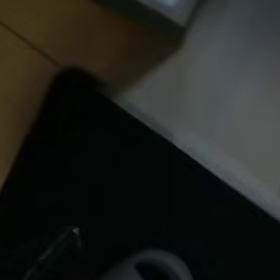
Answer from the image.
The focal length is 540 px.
Between the spot at pixel x=15, y=180 and the spot at pixel x=187, y=254, which is at greater depth?

spot at pixel x=15, y=180

Tell me the distance from the viewpoint to the spot at pixel x=151, y=168. (in cm) Roughly is fine.

78

Estimate the distance that separates the spot at pixel x=15, y=180 and the spot at pixel x=151, y=168. (in cm) Roughly is fine.

25

please estimate depth for the spot at pixel x=231, y=70
(in cm) Roughly is fine.

74

How much distance separates the camera from the spot at pixel x=166, y=166 in cm? Roughly is fine.

77

